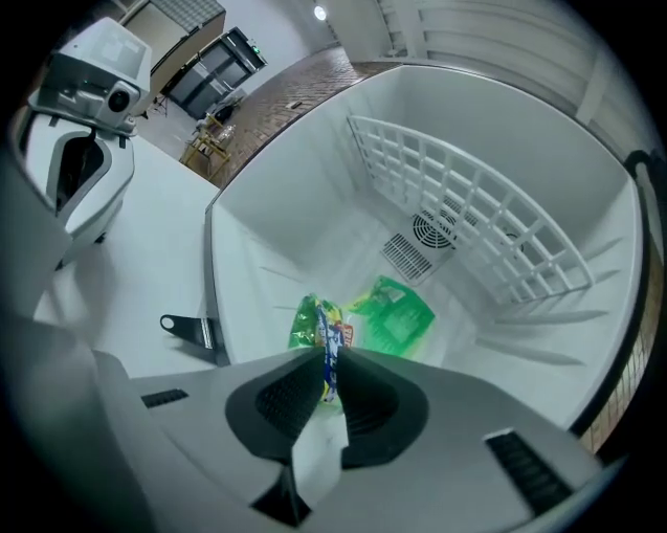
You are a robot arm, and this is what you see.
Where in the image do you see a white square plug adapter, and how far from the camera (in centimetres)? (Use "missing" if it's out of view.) missing
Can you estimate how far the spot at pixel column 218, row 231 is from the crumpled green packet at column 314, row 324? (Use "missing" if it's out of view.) about 16.5 centimetres
